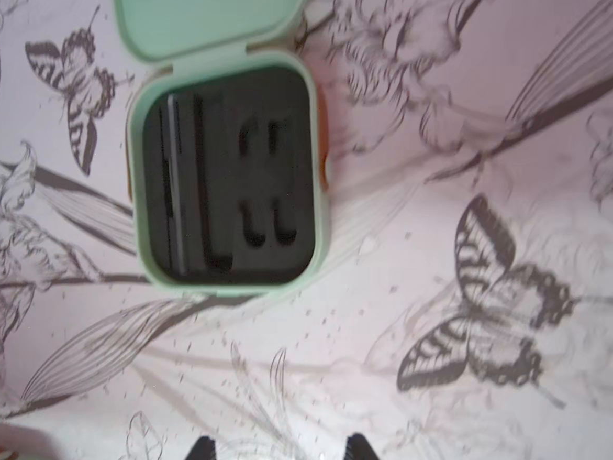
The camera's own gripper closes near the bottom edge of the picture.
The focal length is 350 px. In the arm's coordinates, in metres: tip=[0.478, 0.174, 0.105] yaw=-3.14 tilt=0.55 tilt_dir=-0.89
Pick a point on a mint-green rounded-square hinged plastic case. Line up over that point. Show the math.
Mint-green rounded-square hinged plastic case: at (204, 4)
Where the gripper would land: (346, 354)
Gap right in the picture ≈ -0.073 m
Gap up in the picture ≈ 0.167 m
Picture right, in the arm's axes = (cos(yaw), sin(yaw)) = (cos(-3.14), sin(-3.14)) = (-1.000, -0.002)
Picture up, in the arm's axes = (-sin(yaw), cos(yaw)) = (0.002, -1.000)
Move = gap right × picture right + gap up × picture up = -0.073 × (-1.000, -0.002) + 0.167 × (0.002, -1.000) = (0.073, -0.167) m
Goal = tip + move = (0.478, 0.174) + (0.073, -0.167) = (0.551, 0.007) m
Length of the move = √(0.073² + (-0.167)²) = 0.182 m
Lined up before moving (within 0.02 m)? 0.182 ≥ 0.02, so no
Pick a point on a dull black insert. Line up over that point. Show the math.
Dull black insert: at (229, 156)
Where the gripper would land: (346, 354)
Gap right in the picture ≈ -0.060 m
Gap up in the picture ≈ 0.094 m
Picture right, in the arm's axes = (cos(yaw), sin(yaw)) = (cos(-3.14), sin(-3.14)) = (-1.000, -0.002)
Picture up, in the arm's axes = (-sin(yaw), cos(yaw)) = (0.002, -1.000)
Move = gap right × picture right + gap up × picture up = -0.060 × (-1.000, -0.002) + 0.094 × (0.002, -1.000) = (0.060, -0.094) m
Goal = tip + move = (0.478, 0.174) + (0.060, -0.094) = (0.538, 0.080) m
Length of the move = √(0.060² + (-0.094)²) = 0.112 m
Lined up before moving (within 0.02 m)? 0.112 ≥ 0.02, so no
